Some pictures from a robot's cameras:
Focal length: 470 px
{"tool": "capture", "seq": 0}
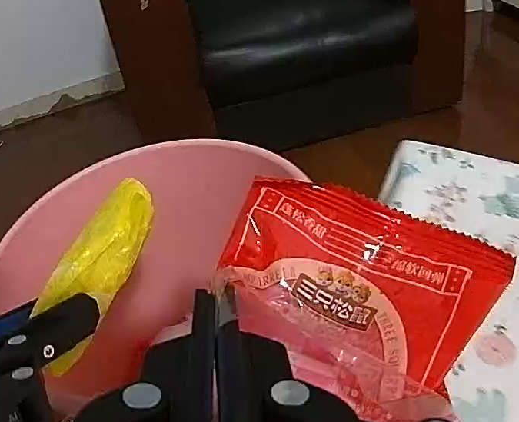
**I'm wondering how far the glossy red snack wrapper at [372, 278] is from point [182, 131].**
1015 millimeters

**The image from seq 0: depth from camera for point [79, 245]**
199 millimeters

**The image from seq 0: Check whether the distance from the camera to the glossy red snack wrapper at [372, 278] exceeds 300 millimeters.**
no

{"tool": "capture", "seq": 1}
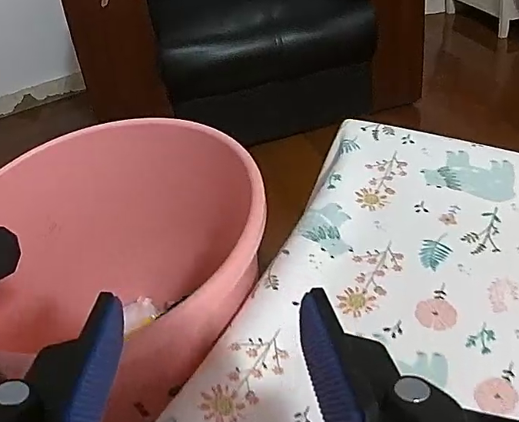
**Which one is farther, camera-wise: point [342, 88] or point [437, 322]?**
point [342, 88]

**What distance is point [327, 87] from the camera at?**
1188 millimeters

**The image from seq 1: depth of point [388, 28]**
1133 millimeters

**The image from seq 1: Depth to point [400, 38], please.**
1164 millimeters

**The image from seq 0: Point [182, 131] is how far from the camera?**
1115 millimeters

